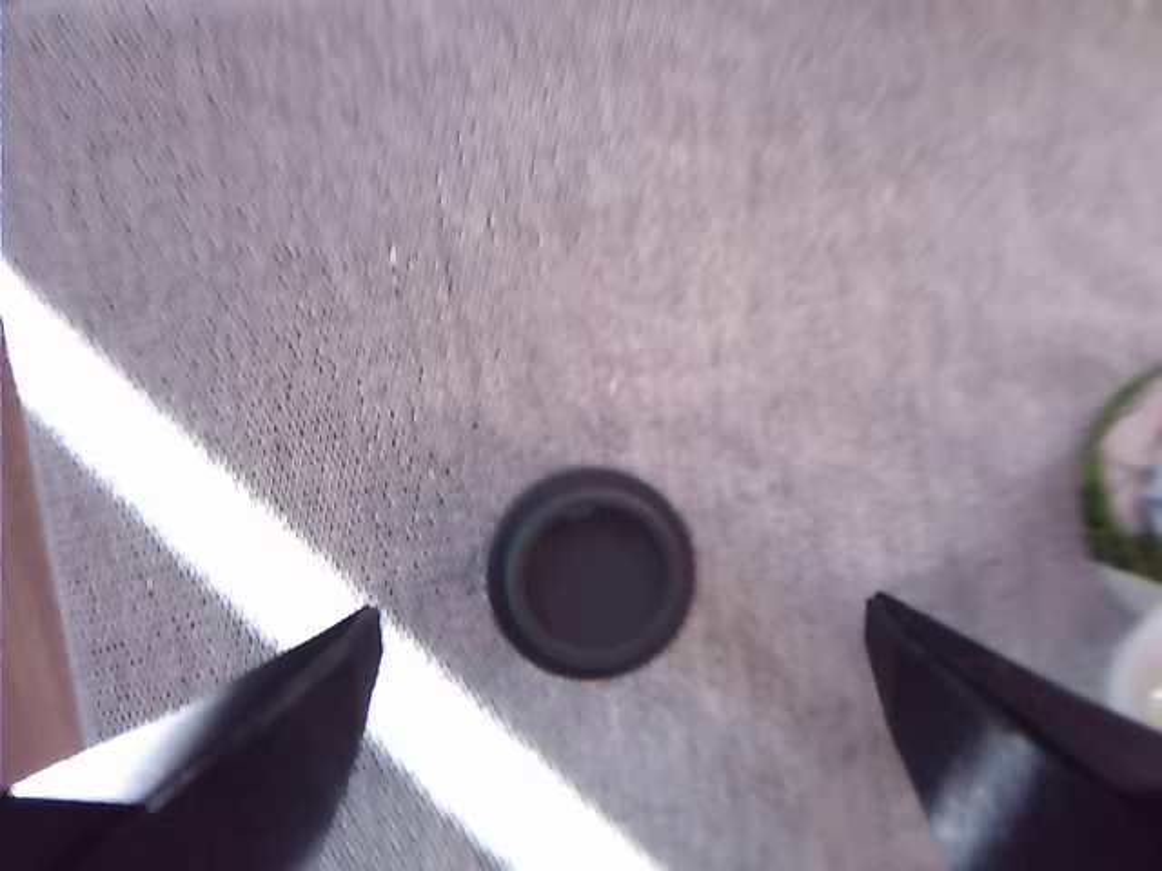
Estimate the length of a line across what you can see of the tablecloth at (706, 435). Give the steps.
Physical size ≈ 22.5 cm
Edges: (33, 435), (1081, 435)
Apparent size = 1081 - 33 = 1048 px
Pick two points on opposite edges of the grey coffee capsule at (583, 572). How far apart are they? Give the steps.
Physical size ≈ 3.6 cm
Edges: (489, 553), (693, 594)
Apparent size = √((693 - 489)² + (594 - 553)²) = 208 px
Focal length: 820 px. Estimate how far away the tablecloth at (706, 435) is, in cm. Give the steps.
Distance from the camera = focal length × physical size / apparent size = 820 × 22.5 / 1048 = 17.6 cm
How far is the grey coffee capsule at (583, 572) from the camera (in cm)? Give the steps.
Distance from the camera = focal length × physical size / apparent size = 820 × 3.6 / 208 = 14.2 cm
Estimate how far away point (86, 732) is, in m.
0.167
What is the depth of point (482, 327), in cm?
17.3
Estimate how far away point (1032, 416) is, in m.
0.189
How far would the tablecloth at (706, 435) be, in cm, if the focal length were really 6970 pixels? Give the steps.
Distance from the camera = focal length × physical size / apparent size = 6970 × 22.5 / 1048 = 149.6 cm
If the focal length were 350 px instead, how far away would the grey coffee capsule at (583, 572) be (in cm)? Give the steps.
Distance from the camera = focal length × physical size / apparent size = 350 × 3.6 / 208 = 6.1 cm
